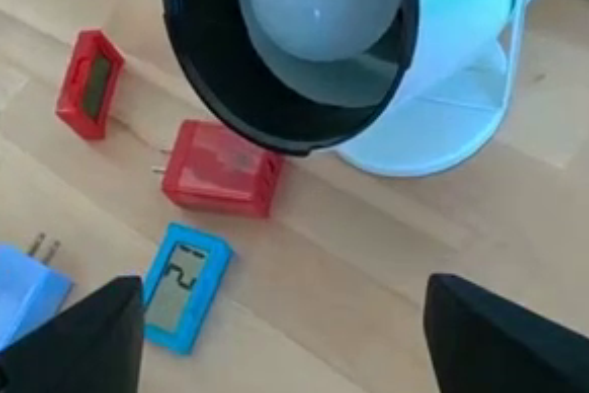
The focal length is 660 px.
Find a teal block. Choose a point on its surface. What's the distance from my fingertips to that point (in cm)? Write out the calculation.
Where the fingertips would meet: at (293, 306), depth ~ 10.9 cm
Teal block: at (183, 282), depth ~ 35.1 cm
Ahead = object depth - fingertip depth = 35.1 - 10.9 = 24.2 cm
Right of the fingertips ~ -3.5 cm
Down from the fingertips ~ 2.9 cm
Distance = sqrt(ahead**2 + right**2 + down**2) = sqrt(24.2**2 + (-3.5)**2 + 2.9**2) = 24.6 cm
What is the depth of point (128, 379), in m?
0.09
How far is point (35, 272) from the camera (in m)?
0.37
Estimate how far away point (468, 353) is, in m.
0.09
